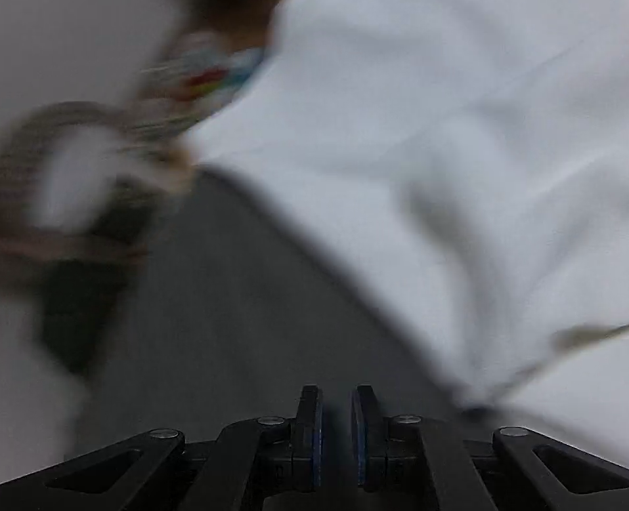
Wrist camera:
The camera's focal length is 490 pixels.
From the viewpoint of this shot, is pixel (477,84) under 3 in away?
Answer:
no
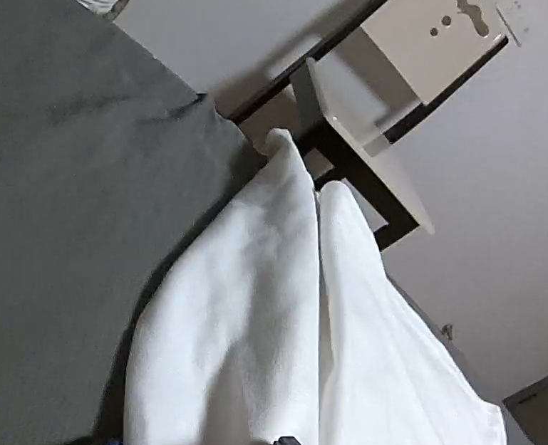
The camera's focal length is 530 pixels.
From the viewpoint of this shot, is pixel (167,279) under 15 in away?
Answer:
yes
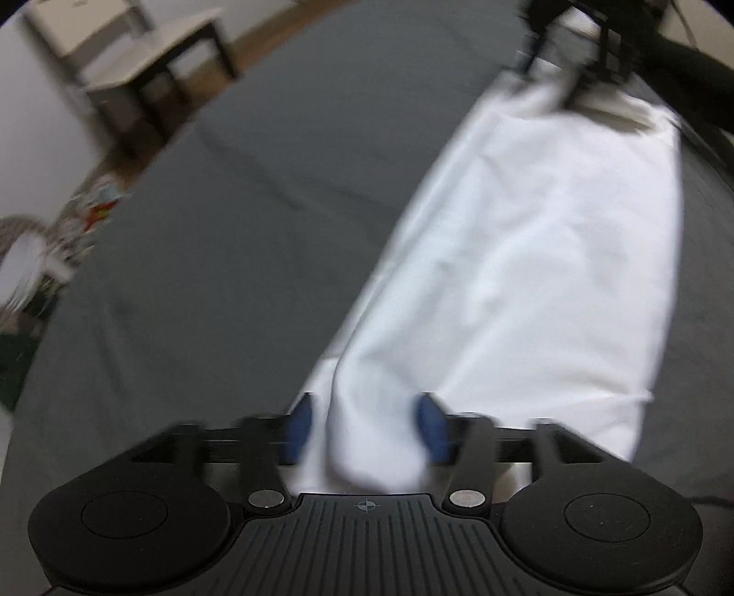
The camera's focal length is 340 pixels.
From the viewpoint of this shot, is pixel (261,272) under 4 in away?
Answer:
no
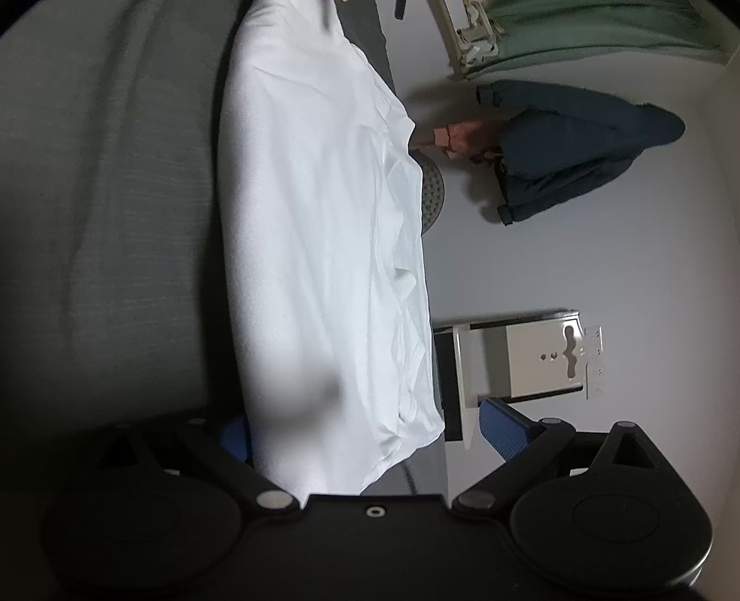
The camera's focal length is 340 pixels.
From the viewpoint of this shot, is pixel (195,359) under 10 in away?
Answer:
yes
